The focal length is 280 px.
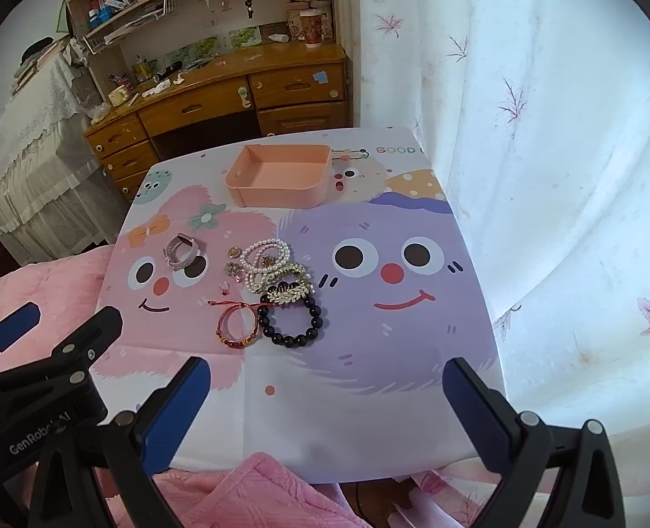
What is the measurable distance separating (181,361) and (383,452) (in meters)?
0.29

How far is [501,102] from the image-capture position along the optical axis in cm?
21.6

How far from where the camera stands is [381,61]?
0.50 meters

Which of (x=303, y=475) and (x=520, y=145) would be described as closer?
(x=520, y=145)

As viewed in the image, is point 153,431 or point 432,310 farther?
point 432,310

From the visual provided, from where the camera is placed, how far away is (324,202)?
46.2cm

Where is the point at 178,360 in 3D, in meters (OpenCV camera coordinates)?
(-0.208, 0.133, 0.334)

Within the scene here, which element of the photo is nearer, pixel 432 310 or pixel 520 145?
pixel 520 145

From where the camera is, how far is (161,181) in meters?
0.55

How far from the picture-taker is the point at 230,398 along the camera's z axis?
304 mm

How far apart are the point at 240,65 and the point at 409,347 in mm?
1077

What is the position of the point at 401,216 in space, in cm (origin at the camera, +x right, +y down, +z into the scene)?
(12.5, -7.9, 43.5)

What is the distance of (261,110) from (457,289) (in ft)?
3.07

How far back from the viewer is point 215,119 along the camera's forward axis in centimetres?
98.6

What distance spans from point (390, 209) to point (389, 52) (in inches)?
15.40

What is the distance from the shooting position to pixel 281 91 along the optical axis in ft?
2.80

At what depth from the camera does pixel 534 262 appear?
230 mm
